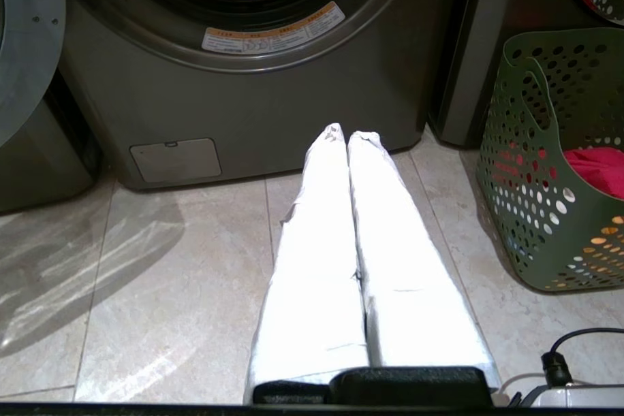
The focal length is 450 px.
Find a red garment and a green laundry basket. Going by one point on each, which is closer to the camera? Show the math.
Red garment: pixel (618, 175), depth ≈ 70.1 cm
Green laundry basket: pixel (591, 90), depth ≈ 85.2 cm
Compare the depths: 70.1 < 85.2
Closer to the camera: red garment
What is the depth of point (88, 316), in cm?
78.3
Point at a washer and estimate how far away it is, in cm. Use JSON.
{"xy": [255, 33], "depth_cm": 74.6}
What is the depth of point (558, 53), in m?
0.804
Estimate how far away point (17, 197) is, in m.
0.893
